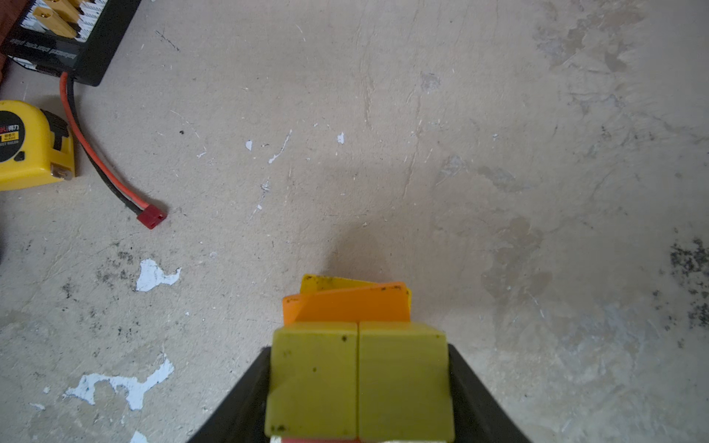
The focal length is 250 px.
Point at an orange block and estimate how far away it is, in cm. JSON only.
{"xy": [375, 302], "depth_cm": 11.4}
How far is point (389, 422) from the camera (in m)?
0.08
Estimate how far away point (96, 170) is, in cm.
18.5
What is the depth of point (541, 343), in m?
0.17
